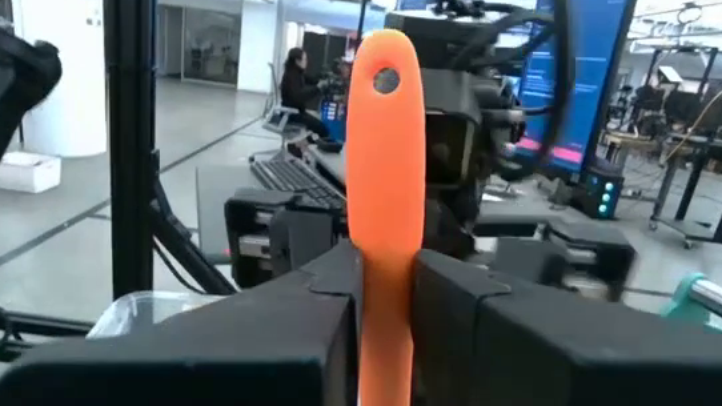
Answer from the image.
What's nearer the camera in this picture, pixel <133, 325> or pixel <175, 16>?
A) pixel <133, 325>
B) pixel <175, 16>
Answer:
A) pixel <133, 325>
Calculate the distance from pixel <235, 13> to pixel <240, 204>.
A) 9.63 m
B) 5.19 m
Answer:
B) 5.19 m
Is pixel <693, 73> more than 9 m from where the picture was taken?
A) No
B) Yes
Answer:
A) No
